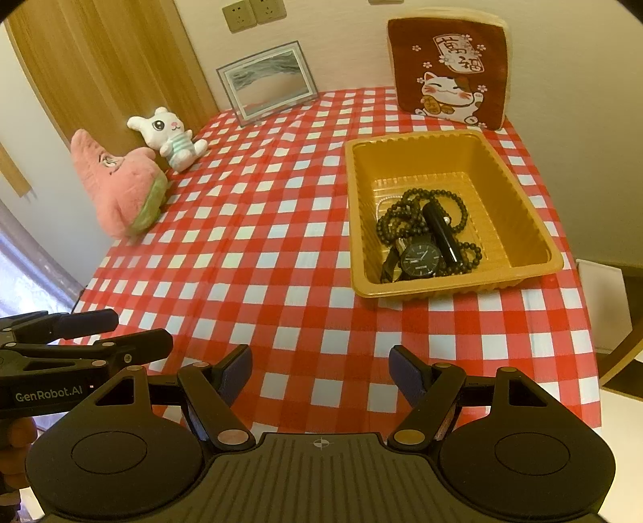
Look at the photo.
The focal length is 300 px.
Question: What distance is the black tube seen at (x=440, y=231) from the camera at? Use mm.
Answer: The picture puts the black tube seen at (x=440, y=231) at a depth of 312 mm.

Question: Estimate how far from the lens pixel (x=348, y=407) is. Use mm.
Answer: The camera is separated from pixel (x=348, y=407) by 265 mm.

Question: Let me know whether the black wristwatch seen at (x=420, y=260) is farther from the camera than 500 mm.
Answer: No.

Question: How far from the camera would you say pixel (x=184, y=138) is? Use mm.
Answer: The distance from the camera to pixel (x=184, y=138) is 595 mm.

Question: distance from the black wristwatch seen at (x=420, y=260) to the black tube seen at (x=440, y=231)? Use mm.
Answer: As the crow flies, the black wristwatch seen at (x=420, y=260) to the black tube seen at (x=440, y=231) is 57 mm.

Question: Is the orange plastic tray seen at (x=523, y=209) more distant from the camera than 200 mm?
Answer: Yes.

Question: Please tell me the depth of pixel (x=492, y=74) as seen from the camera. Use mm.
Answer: From the lens, pixel (x=492, y=74) is about 388 mm away.

